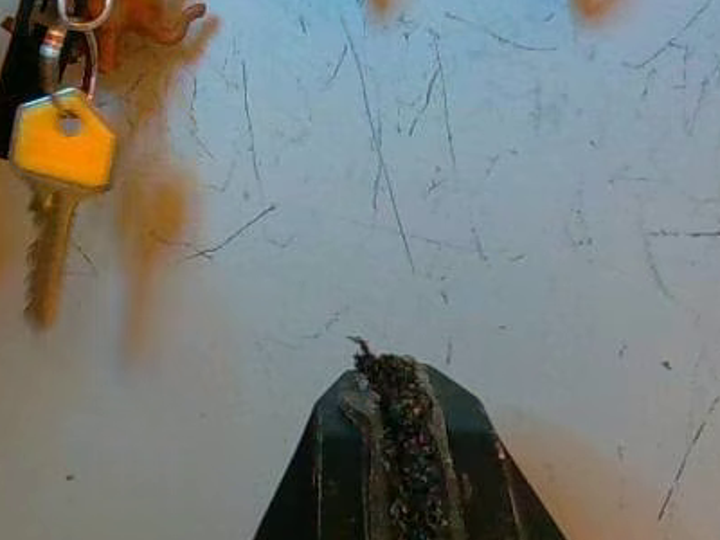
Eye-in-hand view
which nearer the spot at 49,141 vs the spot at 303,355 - The spot at 49,141.
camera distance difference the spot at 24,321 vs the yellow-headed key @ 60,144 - 4.2 cm.
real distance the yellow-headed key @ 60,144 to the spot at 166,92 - 3.2 cm.
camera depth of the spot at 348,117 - 14.4 cm.
